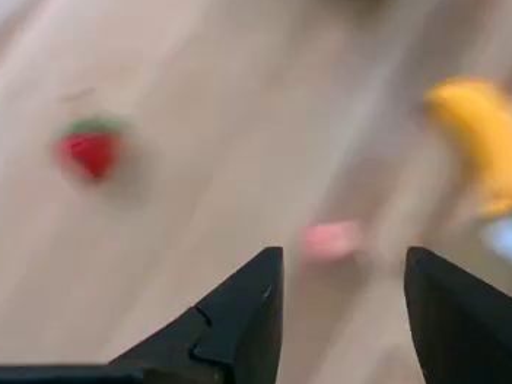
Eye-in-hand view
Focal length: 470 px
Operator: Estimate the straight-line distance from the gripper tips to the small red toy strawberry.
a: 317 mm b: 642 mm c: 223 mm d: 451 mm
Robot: c: 223 mm
